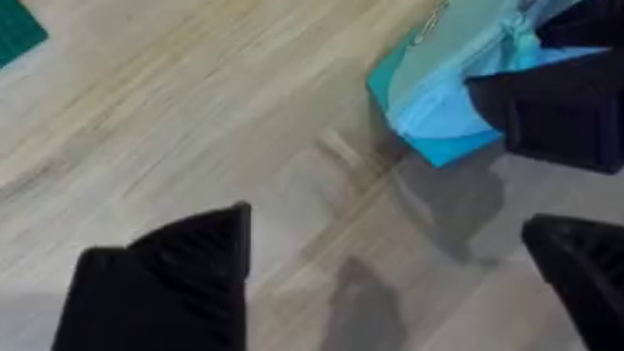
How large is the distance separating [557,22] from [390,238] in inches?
5.94

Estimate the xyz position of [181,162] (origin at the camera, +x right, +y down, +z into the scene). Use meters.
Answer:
(-0.078, -0.008, 0.359)

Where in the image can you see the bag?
[457, 81]

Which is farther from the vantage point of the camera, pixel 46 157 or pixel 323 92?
pixel 323 92

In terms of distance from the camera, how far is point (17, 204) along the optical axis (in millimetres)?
325

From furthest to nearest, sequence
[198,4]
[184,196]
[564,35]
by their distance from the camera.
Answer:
[198,4], [184,196], [564,35]

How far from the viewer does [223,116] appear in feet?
1.23

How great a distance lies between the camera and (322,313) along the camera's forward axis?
357mm

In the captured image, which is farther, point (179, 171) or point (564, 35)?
point (179, 171)

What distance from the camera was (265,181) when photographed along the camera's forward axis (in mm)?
370

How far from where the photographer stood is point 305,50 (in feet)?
1.32

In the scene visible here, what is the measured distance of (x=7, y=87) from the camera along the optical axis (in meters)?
0.34

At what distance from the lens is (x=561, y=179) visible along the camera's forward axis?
1.412 ft

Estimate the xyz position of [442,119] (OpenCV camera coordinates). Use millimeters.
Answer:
(76, -33, 368)

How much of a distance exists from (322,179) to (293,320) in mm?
88

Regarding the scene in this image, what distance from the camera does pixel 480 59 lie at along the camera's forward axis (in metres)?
0.34

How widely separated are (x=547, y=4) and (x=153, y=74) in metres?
0.23

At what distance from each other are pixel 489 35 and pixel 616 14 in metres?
0.06
